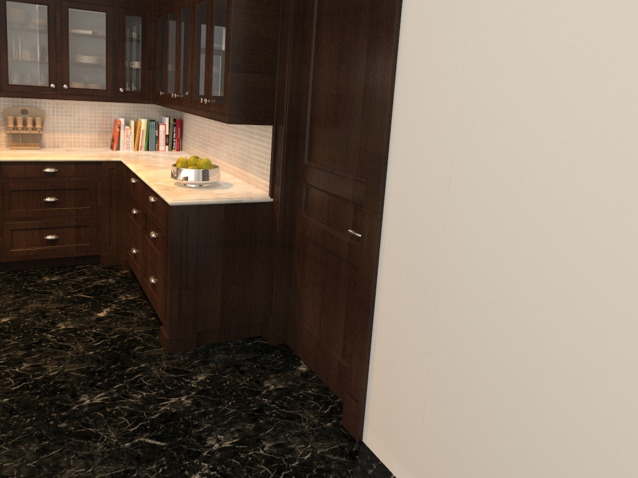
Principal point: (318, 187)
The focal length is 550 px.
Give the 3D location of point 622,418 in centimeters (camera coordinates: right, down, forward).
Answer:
(78, 59, 141)

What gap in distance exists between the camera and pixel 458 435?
195 cm

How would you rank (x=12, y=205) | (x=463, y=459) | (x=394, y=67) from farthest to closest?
(x=12, y=205), (x=394, y=67), (x=463, y=459)

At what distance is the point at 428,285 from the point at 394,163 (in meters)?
0.51

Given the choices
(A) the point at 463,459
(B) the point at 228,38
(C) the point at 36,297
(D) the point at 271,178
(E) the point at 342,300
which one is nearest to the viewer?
(A) the point at 463,459

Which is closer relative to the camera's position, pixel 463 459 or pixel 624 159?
pixel 624 159

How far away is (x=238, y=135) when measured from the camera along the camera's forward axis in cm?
384

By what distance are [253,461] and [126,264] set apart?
8.52 ft

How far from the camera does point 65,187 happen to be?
435cm

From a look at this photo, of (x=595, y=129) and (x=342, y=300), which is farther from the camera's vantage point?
(x=342, y=300)

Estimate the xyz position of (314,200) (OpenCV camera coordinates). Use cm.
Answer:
(-3, 7, 307)

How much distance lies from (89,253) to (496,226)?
3.72 m

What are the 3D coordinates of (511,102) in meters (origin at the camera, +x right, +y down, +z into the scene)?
(0.60, -0.26, 1.70)

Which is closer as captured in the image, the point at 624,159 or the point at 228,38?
the point at 624,159

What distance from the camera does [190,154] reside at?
494 centimetres

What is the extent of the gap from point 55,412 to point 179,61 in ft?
8.13

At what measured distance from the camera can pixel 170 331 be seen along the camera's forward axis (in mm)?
3187

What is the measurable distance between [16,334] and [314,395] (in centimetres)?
185

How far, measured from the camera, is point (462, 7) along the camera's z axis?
1886 mm

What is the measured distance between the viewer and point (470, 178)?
1.87 m

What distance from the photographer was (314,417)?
2673 millimetres

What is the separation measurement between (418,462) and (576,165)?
1353 millimetres

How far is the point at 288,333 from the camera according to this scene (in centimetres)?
339
